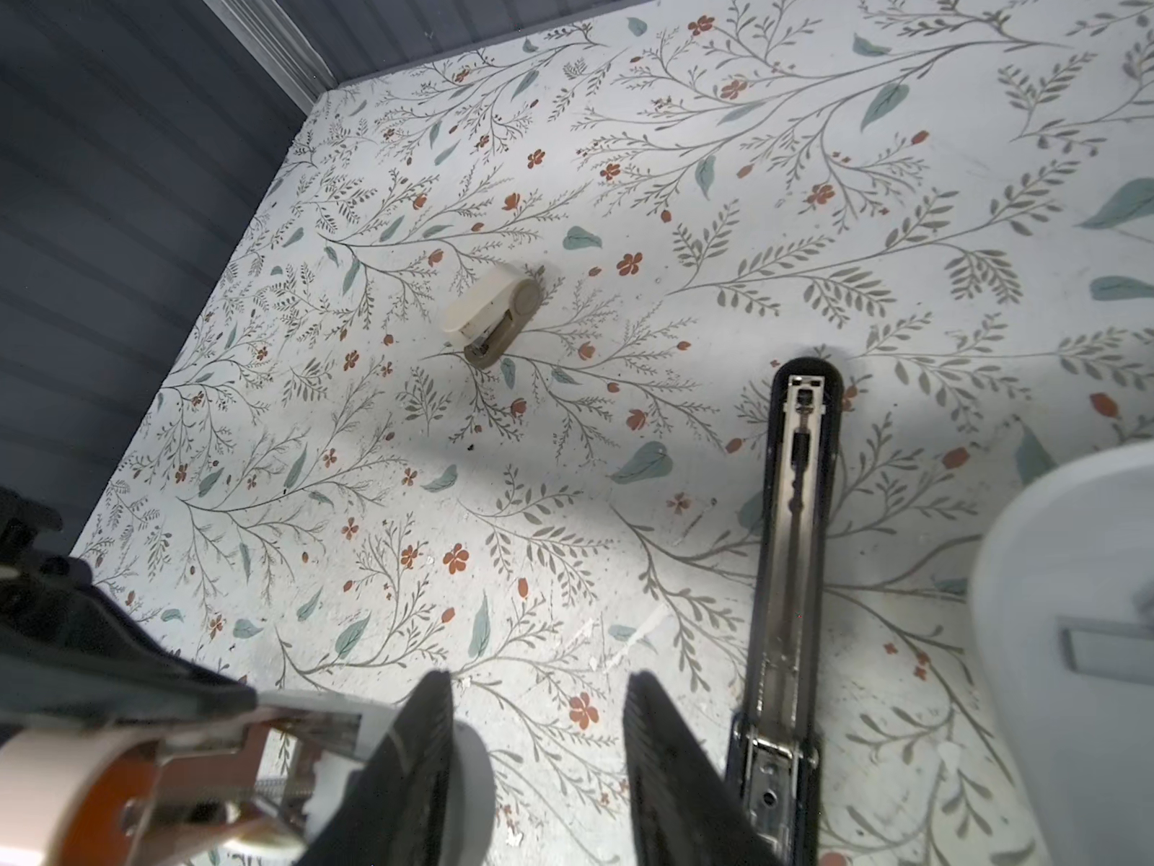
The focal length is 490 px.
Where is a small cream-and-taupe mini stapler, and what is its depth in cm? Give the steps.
Position in the image: (486, 317)
Edge pixels: (460, 345), (529, 276)
Span in pixels = √((529 − 460)² + (345 − 276)²) = 98 px
Actual span ≈ 6.0 cm
Depth = focal length × actual span / span in pixels = 490 × 6.0 / 98 = 30.0 cm
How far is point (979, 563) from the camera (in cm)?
13.3
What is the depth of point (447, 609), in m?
0.277
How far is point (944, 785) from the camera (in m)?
0.166
